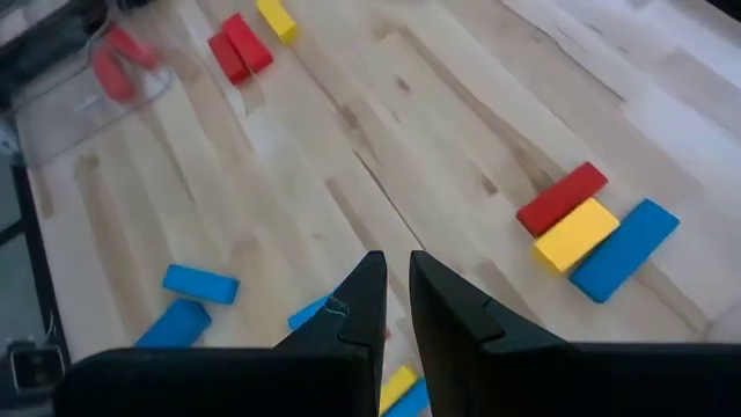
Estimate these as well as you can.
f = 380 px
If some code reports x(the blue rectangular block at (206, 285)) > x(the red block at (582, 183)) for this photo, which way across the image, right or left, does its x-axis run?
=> left
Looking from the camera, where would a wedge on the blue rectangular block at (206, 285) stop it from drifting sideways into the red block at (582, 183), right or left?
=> right
